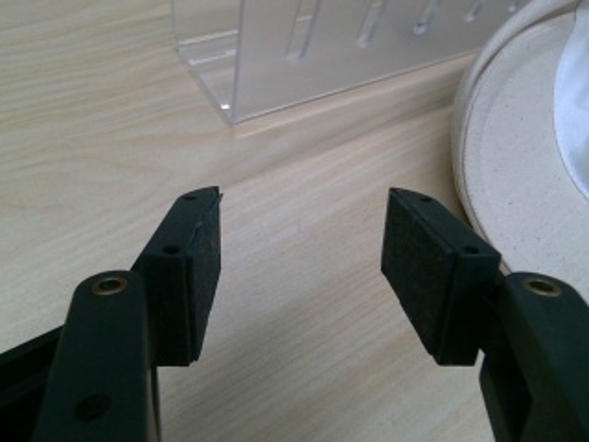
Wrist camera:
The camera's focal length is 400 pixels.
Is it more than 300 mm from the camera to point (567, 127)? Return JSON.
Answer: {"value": false}
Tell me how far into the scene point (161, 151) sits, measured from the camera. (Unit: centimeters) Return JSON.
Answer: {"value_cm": 16.8}
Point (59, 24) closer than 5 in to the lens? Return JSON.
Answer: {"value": false}
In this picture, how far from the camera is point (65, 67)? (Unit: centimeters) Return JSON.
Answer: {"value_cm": 18.6}
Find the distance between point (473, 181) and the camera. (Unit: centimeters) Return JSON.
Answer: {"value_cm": 16.3}
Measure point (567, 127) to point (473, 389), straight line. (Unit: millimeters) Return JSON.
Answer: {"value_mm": 125}
